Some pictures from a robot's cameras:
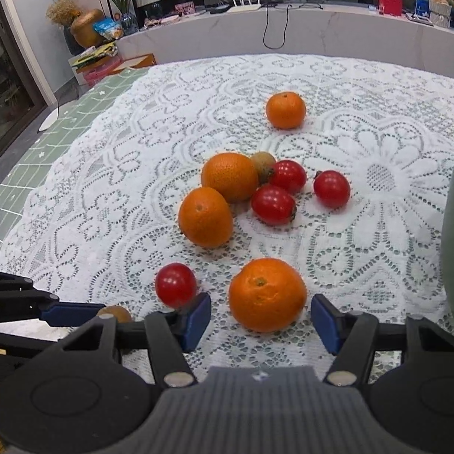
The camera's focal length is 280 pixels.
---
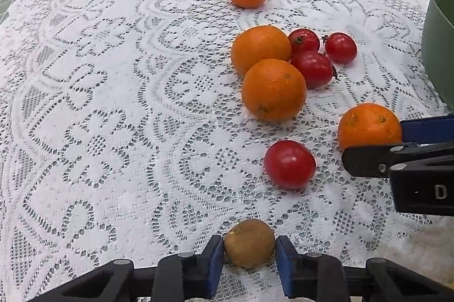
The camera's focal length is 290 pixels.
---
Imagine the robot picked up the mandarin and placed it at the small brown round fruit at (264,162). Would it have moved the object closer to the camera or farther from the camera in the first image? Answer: Farther.
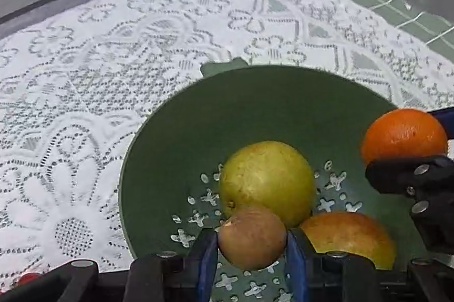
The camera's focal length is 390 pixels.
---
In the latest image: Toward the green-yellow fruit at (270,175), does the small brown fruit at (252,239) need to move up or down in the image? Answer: Up.
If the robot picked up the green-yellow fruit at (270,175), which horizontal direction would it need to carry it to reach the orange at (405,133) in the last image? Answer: Right.
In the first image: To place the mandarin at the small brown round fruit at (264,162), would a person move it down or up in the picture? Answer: Up.
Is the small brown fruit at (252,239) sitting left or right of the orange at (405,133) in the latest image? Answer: Left.
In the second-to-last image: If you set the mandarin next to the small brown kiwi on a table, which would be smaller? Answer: The small brown kiwi.
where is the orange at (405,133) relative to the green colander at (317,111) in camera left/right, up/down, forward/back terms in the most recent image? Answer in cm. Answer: 3.0 cm to the right, 1.9 cm down, 10.1 cm back.
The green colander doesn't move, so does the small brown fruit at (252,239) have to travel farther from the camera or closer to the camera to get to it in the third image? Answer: Farther.
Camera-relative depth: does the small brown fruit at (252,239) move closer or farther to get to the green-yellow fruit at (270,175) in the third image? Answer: Farther.
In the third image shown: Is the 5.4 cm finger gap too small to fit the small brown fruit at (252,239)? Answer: No.
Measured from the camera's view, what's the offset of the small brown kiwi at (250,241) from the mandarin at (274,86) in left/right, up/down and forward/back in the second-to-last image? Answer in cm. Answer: 1.5 cm to the left, 9.0 cm down, 3.7 cm back.
